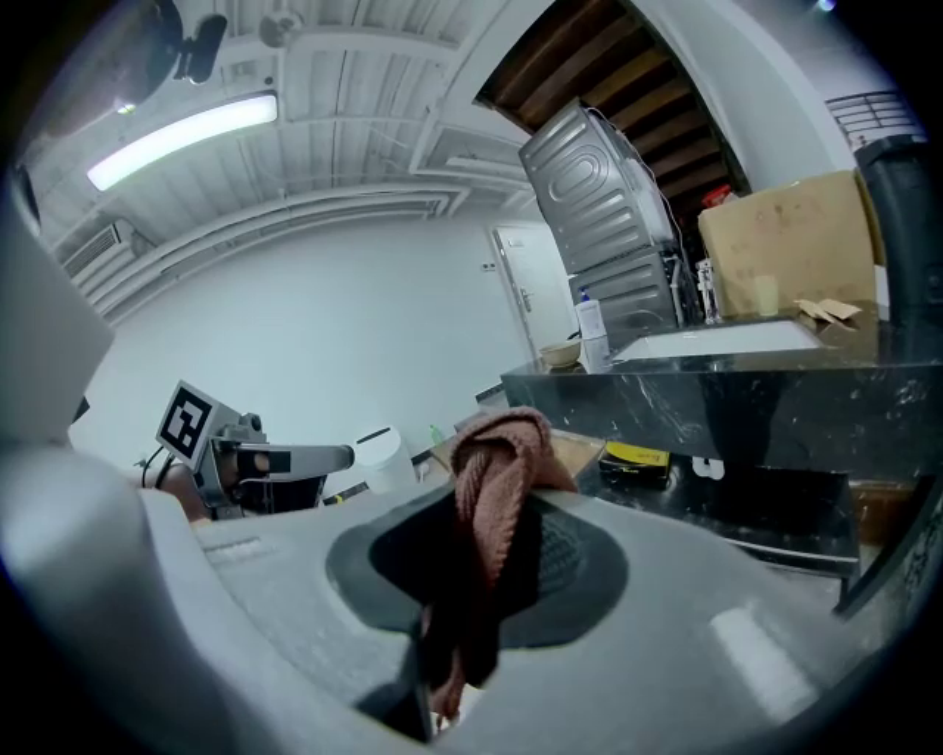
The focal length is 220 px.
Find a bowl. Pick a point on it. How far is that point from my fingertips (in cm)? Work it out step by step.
Where the fingertips would meet: pixel (462, 476), depth ≈ 10.7 cm
Bowl: pixel (562, 354), depth ≈ 51.5 cm
Ahead = object depth - fingertip depth = 51.5 - 10.7 = 40.8 cm
Right of the fingertips ≈ 21.4 cm
Down from the fingertips ≈ -9.5 cm
Total distance = √(ahead² + right² + down²) = √(40.8² + 21.4² + (-9.5)²) = 47.0 cm
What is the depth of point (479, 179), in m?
2.09
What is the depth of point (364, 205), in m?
1.77
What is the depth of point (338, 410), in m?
1.82
